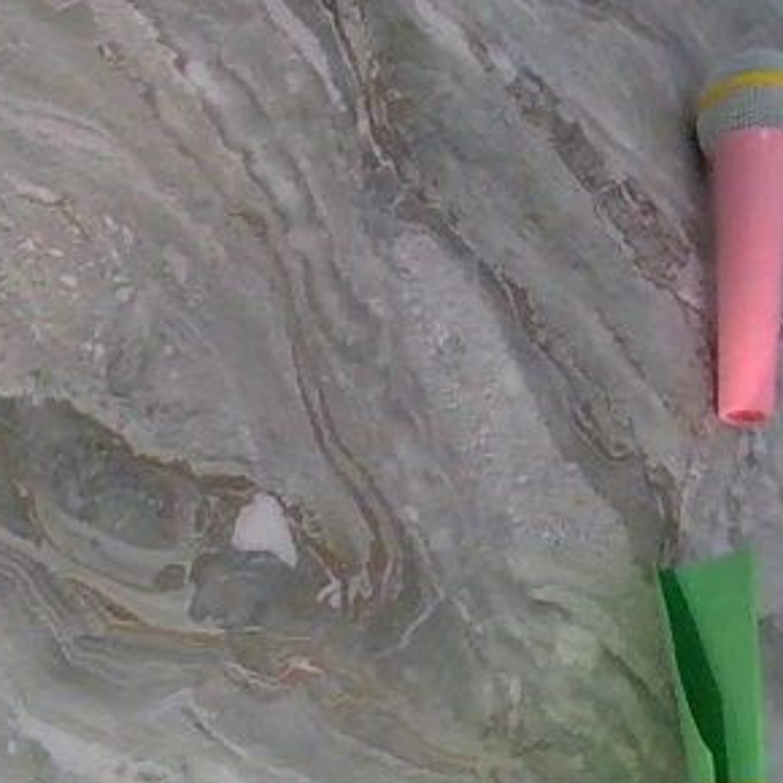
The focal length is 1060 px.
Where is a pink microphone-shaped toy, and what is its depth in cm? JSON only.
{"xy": [757, 103], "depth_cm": 47.0}
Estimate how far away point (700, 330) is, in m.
0.464
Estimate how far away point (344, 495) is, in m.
0.307
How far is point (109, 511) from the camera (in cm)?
25.7
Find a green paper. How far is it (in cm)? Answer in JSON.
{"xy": [708, 595], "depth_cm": 38.7}
